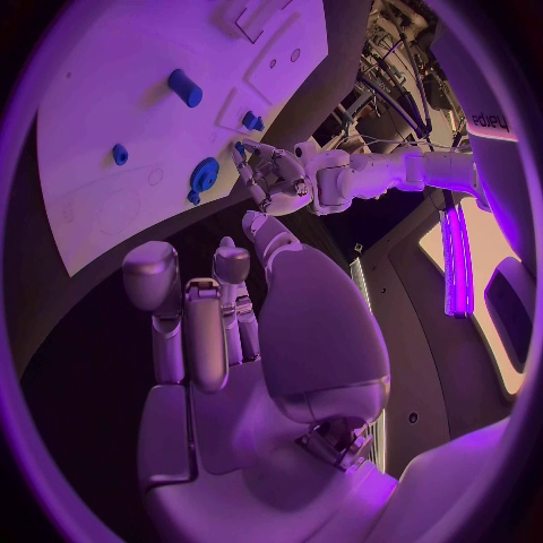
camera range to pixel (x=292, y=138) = 48 centimeters
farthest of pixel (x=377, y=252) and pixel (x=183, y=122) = pixel (x=377, y=252)
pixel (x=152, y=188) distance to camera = 17 centimeters
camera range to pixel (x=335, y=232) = 278 centimeters
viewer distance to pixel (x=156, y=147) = 13 centimeters
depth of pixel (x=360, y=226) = 264 centimeters
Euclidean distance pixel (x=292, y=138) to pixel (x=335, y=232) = 261 centimeters
